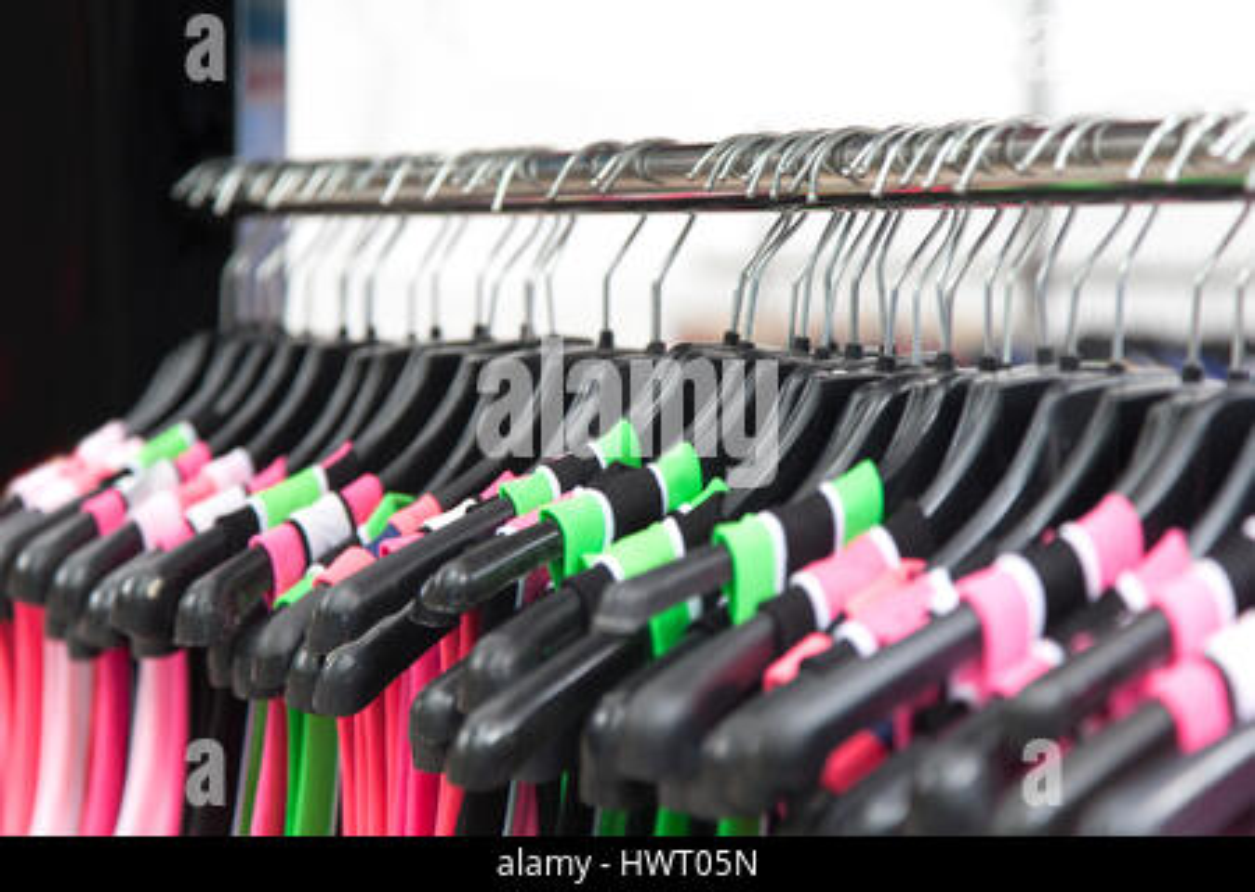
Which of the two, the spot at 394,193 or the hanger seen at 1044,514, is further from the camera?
the spot at 394,193
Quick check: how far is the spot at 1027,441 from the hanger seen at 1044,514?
42 mm
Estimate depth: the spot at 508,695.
877 mm
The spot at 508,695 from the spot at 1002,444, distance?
220 mm
